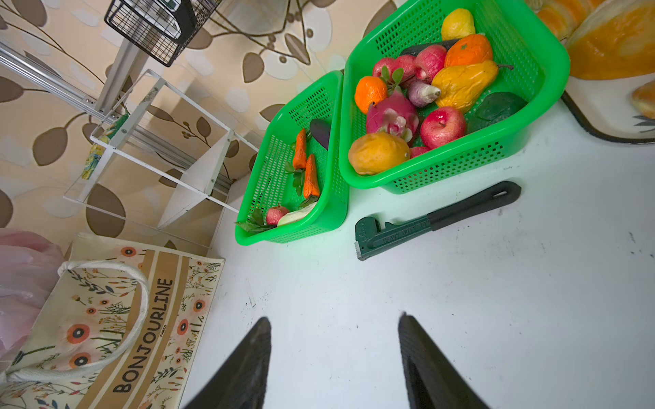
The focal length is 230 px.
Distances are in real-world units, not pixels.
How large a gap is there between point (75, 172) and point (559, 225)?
1026 mm

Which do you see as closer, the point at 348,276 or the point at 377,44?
the point at 348,276

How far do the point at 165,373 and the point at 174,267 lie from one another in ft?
0.694

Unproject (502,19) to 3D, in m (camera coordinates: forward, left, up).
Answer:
(0.299, -0.217, 0.221)

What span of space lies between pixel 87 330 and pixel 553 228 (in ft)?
2.338

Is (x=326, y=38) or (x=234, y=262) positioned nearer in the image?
(x=326, y=38)

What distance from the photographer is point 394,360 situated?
0.278 m

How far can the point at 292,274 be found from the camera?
457 mm

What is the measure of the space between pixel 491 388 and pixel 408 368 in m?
0.210

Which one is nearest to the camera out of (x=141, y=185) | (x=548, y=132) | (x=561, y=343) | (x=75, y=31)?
(x=561, y=343)

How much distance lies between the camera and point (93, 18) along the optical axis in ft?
1.666

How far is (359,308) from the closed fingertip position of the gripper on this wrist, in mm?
263

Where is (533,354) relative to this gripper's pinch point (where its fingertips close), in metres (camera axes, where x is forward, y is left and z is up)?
(0.114, -0.180, -0.083)

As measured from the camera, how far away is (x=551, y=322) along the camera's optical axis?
0.688 feet

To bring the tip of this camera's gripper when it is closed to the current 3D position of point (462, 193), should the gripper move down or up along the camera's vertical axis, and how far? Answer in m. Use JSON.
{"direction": "up", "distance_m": 0.057}

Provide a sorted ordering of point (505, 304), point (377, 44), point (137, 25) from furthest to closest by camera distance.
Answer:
point (377, 44)
point (137, 25)
point (505, 304)

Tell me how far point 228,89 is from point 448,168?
0.595m

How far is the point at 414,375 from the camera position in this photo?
7.8 cm

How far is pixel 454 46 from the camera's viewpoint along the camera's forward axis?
1.193 ft

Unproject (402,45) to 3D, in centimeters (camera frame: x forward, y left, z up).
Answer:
(49.0, -14.2, 30.7)

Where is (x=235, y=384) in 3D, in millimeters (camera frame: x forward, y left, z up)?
(62, 27, -48)

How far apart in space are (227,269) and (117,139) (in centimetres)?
37.5

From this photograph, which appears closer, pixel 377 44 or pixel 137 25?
pixel 137 25

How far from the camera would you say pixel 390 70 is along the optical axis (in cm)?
45.8

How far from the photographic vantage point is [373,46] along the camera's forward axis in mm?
494

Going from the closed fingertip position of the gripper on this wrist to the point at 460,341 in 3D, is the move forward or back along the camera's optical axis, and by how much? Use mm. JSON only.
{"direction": "forward", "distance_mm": 151}

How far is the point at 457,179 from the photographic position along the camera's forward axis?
0.326 meters
